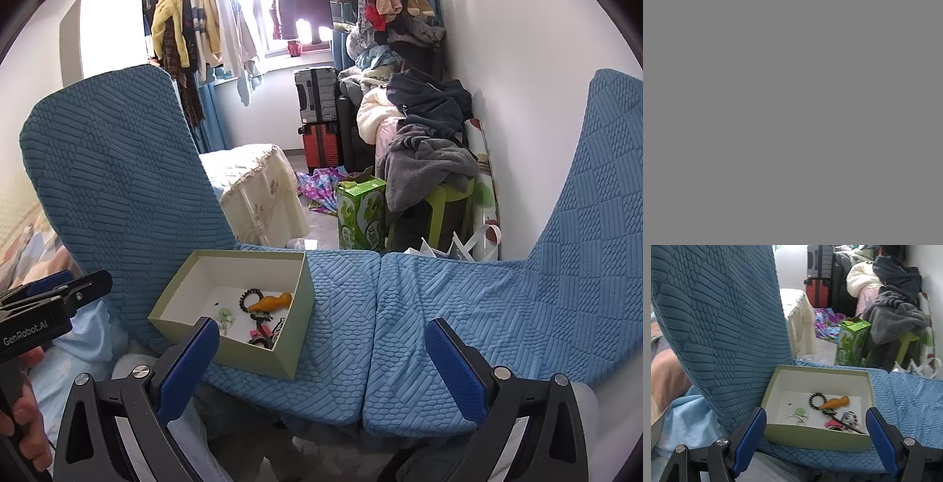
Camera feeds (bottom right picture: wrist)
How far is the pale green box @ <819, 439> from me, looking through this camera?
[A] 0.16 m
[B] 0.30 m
B
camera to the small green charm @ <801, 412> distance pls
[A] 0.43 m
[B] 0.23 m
A
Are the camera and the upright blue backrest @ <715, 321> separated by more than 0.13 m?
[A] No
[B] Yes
B
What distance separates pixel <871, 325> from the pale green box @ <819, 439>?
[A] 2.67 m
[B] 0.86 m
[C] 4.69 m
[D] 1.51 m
B
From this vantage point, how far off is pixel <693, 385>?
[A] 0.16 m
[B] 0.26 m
B
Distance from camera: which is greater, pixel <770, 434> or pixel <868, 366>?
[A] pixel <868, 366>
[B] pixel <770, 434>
A
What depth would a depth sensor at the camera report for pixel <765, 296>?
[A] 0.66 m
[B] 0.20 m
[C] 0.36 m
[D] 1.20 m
C
